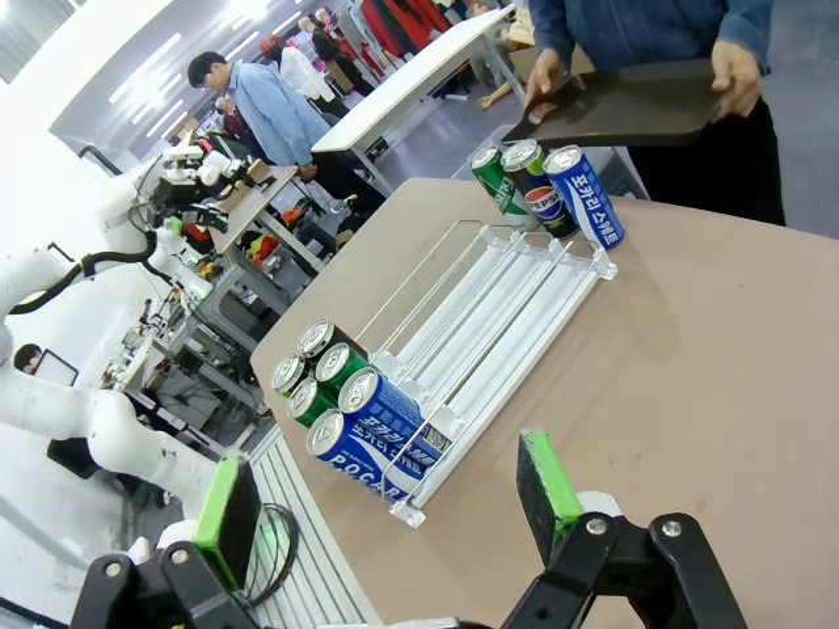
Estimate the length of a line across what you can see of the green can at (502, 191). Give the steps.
Real size ≈ 13.8 cm
Edges: (479, 149), (524, 231)
Size in the image = √((524 - 479)² + (231 - 149)²) = 94 px
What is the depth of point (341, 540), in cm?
54.5
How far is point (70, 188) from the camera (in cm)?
266.9
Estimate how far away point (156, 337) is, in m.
2.57
